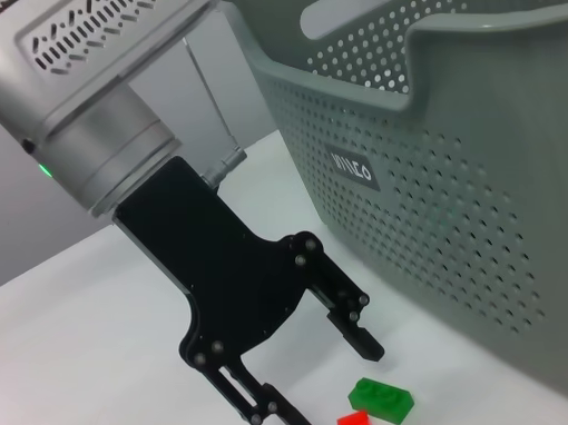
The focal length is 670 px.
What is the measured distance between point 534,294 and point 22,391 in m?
0.396

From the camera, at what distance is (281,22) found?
508 mm

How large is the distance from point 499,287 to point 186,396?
0.733 feet

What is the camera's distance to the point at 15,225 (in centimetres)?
82.6

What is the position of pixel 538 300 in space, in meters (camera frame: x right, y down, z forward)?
(0.107, 0.037, 0.284)

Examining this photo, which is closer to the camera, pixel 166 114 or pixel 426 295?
pixel 426 295

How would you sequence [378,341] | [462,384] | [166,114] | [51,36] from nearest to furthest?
[51,36], [462,384], [378,341], [166,114]

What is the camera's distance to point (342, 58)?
0.541 metres

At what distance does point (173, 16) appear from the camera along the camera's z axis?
0.284m

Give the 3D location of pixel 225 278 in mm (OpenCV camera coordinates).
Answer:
(-27, 31, 314)

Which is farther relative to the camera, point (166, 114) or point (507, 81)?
point (166, 114)

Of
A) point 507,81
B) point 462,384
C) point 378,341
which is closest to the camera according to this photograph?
point 507,81

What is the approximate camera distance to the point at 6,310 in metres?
0.653

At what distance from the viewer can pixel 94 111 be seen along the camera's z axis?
0.286m

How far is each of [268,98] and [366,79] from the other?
123 mm

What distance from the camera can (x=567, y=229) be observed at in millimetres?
243

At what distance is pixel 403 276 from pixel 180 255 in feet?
0.503

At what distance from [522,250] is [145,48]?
176mm

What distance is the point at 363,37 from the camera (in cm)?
54.3

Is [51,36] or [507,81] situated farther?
[51,36]

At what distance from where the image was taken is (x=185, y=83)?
0.821m

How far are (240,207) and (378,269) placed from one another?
0.228 m

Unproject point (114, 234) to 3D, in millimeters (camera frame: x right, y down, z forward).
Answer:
(-176, 23, 706)
